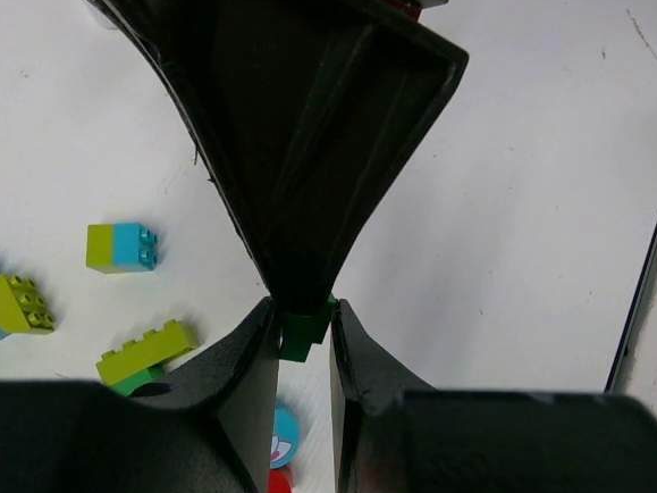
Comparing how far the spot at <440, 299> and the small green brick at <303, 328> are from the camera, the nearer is the small green brick at <303, 328>.
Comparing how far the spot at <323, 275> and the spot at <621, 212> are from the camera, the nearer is the spot at <323, 275>.
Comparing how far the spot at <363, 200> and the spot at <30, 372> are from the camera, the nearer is the spot at <363, 200>.
